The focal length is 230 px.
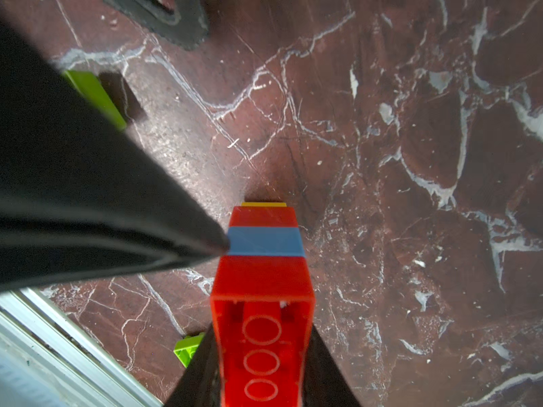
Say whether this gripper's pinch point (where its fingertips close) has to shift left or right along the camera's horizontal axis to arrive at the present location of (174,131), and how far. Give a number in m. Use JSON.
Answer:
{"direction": "left", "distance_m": 0.058}

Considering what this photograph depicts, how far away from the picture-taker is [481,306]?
214mm

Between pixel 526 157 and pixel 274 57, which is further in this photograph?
pixel 526 157

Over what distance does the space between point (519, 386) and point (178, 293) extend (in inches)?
14.75

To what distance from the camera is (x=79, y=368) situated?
0.238 m

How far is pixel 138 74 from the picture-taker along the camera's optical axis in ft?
0.426

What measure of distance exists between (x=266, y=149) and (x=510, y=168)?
0.164m

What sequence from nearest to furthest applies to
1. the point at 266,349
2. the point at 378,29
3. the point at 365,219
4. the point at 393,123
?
the point at 266,349
the point at 378,29
the point at 393,123
the point at 365,219

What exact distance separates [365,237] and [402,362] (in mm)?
157

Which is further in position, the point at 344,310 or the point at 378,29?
the point at 344,310

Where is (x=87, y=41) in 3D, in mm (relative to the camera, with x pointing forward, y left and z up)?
(122, 104, 85)

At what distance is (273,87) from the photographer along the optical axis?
135mm

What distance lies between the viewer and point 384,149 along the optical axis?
15.3 cm

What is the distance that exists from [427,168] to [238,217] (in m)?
0.134

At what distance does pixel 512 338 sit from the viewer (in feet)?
0.762

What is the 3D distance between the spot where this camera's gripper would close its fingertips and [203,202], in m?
0.096

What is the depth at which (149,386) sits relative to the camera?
254 mm

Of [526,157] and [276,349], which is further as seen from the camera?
[526,157]

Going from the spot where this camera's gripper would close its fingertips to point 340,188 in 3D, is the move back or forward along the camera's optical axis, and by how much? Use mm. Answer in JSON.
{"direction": "forward", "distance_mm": 67}

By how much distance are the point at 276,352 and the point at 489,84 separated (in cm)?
18.0

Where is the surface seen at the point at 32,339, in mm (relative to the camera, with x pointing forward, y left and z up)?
(219, 240, -127)

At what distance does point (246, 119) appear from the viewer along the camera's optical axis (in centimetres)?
14.2

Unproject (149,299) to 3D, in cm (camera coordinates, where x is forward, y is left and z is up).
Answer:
(20.2, 11.0, -8.0)

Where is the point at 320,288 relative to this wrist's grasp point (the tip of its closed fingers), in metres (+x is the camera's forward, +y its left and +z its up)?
(0.105, -0.046, -0.019)

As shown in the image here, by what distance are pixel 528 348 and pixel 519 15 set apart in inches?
11.02

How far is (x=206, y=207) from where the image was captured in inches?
6.52

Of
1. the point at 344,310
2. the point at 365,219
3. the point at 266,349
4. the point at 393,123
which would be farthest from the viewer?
the point at 344,310
